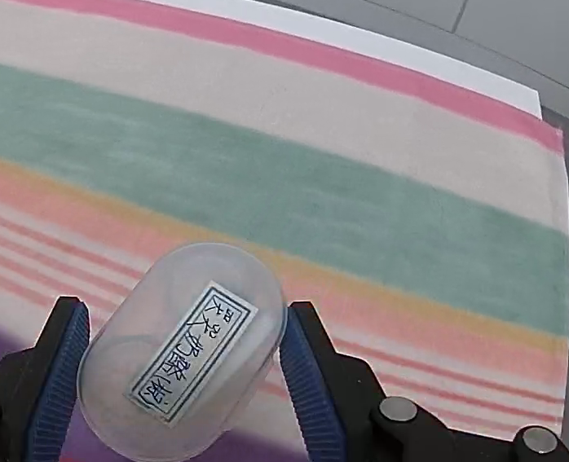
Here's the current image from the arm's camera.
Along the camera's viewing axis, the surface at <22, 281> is 0.268m out.
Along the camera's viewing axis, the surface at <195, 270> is 0.116m out.
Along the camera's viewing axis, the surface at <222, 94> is 0.359m out.
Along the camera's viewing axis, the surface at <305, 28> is 0.409m out.
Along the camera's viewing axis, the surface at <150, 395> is 0.100m out.
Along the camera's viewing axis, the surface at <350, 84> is 0.383m out.
